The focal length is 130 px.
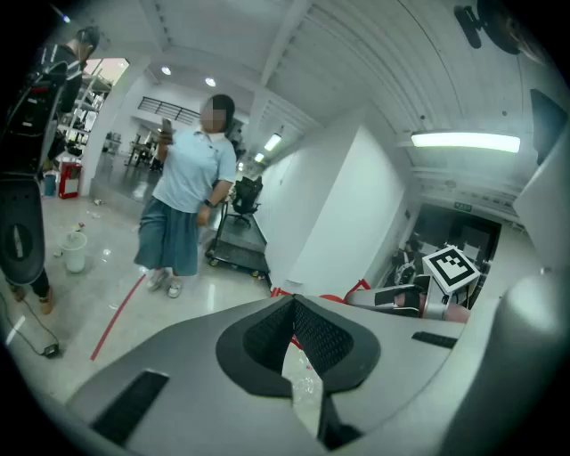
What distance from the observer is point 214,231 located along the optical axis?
6.825 feet

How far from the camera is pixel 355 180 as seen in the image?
1.498 m

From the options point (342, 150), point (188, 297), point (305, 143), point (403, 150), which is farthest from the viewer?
point (305, 143)

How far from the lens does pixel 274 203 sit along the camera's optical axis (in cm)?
295.2

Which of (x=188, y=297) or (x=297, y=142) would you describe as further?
(x=297, y=142)

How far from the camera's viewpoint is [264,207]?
3.522 metres

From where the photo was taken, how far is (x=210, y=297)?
1.198 meters

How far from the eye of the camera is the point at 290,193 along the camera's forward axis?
2366 millimetres

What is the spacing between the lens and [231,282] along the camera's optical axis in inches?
62.15

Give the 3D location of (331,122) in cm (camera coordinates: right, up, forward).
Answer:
(76.8, 192.4, 197.4)

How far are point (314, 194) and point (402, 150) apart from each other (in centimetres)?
183.6

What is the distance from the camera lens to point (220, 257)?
1.677 meters

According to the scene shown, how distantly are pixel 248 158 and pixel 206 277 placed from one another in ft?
20.802

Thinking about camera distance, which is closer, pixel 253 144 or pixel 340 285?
pixel 340 285

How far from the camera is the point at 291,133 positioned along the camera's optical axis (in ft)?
9.937

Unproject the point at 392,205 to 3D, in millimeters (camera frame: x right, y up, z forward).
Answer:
(1732, 417, 1919)

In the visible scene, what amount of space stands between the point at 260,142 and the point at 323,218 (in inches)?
167.63

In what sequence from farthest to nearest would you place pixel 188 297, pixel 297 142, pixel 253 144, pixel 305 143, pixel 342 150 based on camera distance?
pixel 253 144 → pixel 297 142 → pixel 305 143 → pixel 342 150 → pixel 188 297

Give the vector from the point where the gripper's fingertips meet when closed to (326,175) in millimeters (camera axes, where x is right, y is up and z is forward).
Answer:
(465, 734, 1482)

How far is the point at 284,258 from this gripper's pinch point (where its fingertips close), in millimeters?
1685

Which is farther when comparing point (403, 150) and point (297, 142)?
point (297, 142)

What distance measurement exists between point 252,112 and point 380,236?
11.530ft

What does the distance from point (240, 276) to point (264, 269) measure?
1.199 ft

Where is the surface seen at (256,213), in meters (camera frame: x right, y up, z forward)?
(-0.992, 0.531, 4.156)

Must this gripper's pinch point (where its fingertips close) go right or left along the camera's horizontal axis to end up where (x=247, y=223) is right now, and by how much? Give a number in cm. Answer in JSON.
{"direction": "left", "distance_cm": 106.1}

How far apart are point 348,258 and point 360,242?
291mm

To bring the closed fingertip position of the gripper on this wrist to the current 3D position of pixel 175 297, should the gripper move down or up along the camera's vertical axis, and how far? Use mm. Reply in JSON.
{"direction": "down", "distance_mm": 564}
